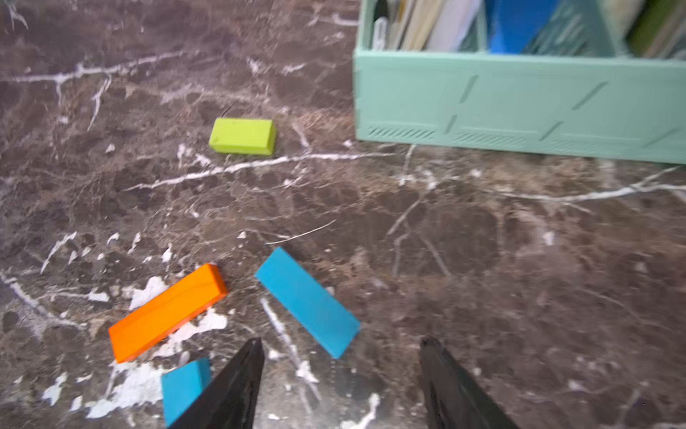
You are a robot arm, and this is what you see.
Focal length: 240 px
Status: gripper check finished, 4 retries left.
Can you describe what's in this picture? Two dark gripper fingers reach over a brown marbled surface with a few colored blocks on it and a pale green container holding various items at the top.
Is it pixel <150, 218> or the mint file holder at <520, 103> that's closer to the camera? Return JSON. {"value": "mint file holder at <520, 103>"}
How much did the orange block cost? The photo can't show what the orange block cost.
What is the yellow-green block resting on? A dark marbled surface
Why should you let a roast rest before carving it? Resting helps the meat hold on to its juices when it is cut.
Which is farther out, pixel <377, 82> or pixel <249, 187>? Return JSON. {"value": "pixel <249, 187>"}
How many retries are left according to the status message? 4 retries
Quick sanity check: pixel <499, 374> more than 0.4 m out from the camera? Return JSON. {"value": false}
